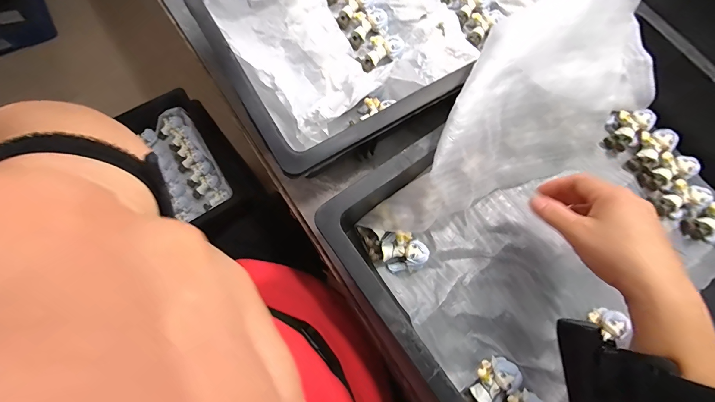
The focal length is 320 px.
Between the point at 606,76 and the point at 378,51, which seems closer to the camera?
the point at 606,76

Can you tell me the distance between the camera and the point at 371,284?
10.35 inches

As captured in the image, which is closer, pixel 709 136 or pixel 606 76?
pixel 606 76

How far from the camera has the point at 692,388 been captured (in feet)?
0.627

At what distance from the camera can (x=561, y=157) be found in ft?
1.203

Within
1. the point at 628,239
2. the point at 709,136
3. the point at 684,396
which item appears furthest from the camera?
the point at 709,136

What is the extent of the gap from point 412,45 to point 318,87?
139mm

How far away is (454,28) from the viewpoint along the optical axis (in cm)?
38.8

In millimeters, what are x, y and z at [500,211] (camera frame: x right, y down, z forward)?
(165, 12, 367)

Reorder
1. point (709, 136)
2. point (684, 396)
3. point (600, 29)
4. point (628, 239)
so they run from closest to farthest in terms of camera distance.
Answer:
point (684, 396) < point (628, 239) < point (600, 29) < point (709, 136)

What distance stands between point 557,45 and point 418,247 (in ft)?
0.748

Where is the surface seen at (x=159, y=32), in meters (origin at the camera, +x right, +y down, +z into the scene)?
(-1.059, -0.905, 1.707)

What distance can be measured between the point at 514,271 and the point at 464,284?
0.064 m

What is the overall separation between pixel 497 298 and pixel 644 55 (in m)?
0.295

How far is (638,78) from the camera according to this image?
33.4cm

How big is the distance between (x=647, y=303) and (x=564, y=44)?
22.7cm

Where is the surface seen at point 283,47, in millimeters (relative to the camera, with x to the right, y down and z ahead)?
(-90, -185, 385)

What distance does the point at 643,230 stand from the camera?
8.95 inches

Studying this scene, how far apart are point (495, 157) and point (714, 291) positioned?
0.254 metres

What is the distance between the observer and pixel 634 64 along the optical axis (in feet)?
1.082

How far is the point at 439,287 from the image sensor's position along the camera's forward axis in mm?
341

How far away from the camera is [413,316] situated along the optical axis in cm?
32.4

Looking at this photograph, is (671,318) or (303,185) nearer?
(671,318)
